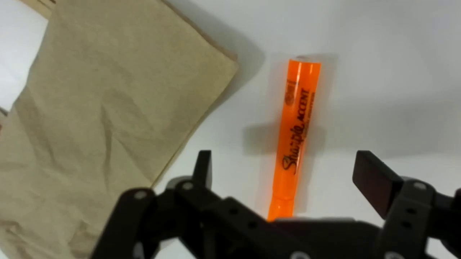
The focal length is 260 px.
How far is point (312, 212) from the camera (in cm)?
19.8
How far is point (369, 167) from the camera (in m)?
0.142
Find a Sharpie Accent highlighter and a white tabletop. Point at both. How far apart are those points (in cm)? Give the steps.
Sharpie Accent highlighter: at (294, 133), depth ≈ 16.1 cm
White tabletop: at (389, 65), depth ≈ 15.8 cm
Offset across the image ≈ 6.9 cm
Depth offset = 16.1 - 15.8 = 0.3 cm
Distance = sqrt(offset across the image^2 + depth offset^2) = sqrt(6.9^2 + 0.3^2) = 6.9 cm
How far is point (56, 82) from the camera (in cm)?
16.4
